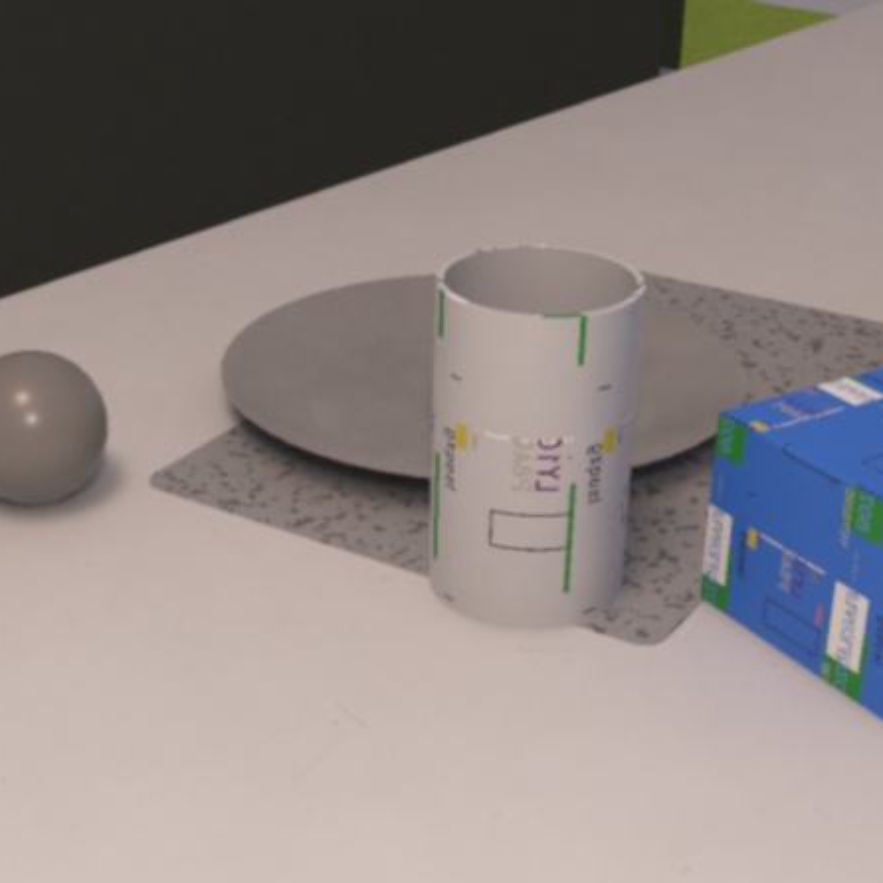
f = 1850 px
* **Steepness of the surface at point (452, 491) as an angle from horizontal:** 90°
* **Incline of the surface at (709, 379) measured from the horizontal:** 22°
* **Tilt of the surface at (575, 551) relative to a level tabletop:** 90°
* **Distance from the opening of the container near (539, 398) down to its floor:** 10.3 cm
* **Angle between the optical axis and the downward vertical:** 65°
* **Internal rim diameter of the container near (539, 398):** 6.1 cm
